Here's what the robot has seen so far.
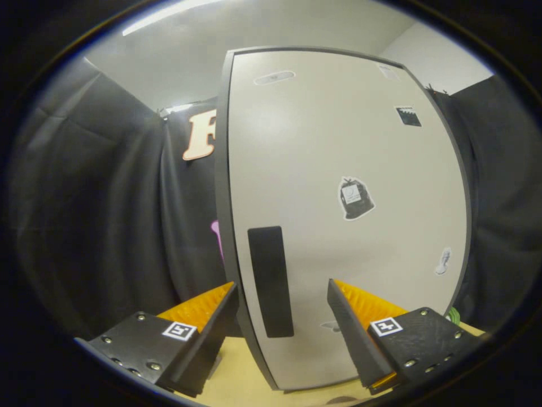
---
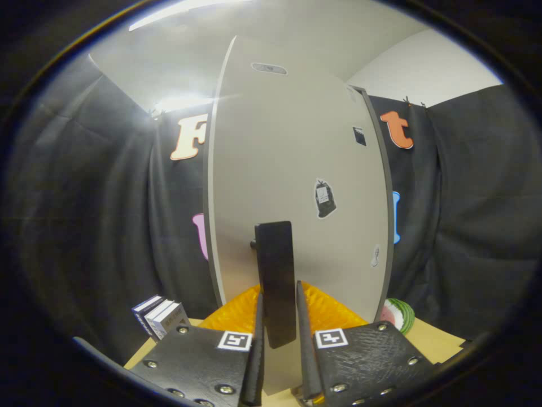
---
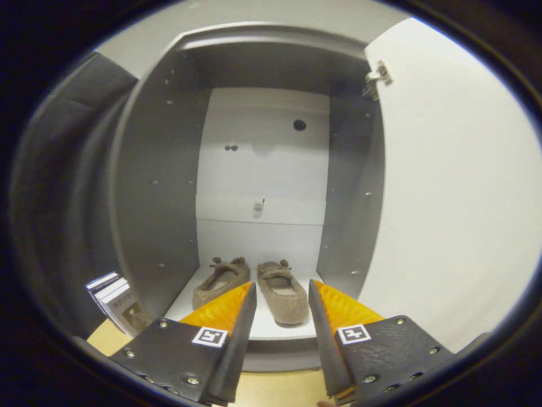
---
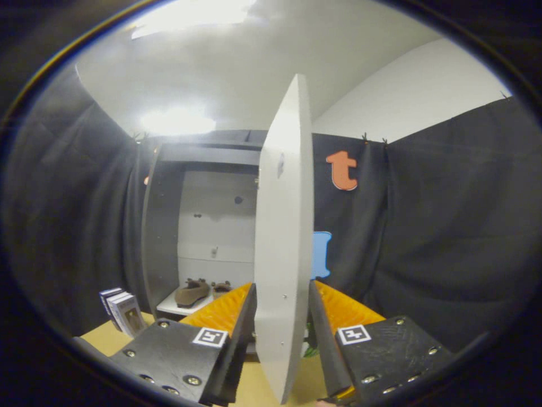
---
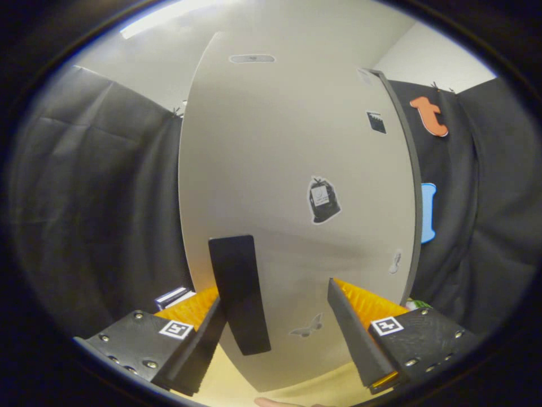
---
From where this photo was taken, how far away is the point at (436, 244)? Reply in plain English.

Roughly 588 mm.

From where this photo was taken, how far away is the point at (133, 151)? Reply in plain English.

Somewhere near 651 mm.

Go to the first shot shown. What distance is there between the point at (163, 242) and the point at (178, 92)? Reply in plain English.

Looks like 1180 mm.

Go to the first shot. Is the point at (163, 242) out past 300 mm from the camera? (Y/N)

Y

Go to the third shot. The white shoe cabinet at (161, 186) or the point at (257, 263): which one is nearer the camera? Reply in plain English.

I'd say the white shoe cabinet at (161, 186).

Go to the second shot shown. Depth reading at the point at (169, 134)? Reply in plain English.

I'd say 896 mm.

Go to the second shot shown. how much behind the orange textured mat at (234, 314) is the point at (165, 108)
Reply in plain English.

Something like 842 mm.

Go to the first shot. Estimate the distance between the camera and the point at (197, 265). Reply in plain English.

It's roughly 759 mm from the lens.

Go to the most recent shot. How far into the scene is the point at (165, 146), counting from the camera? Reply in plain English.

863 mm.

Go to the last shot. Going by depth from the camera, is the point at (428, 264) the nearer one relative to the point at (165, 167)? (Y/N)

Y

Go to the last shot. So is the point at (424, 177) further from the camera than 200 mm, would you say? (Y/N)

Y

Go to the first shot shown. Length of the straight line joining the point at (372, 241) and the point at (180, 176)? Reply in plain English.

The distance is about 882 mm.

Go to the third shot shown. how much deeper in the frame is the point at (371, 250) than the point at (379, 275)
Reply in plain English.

That's about 33 mm.

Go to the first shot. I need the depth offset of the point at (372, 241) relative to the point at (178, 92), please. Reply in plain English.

-820 mm.

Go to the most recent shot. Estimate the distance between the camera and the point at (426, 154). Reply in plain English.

Estimated at 581 mm.

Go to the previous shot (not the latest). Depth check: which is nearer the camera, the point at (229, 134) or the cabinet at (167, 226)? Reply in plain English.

I'd say the cabinet at (167, 226).

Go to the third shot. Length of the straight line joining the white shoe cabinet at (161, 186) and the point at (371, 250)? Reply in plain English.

Just about 355 mm.

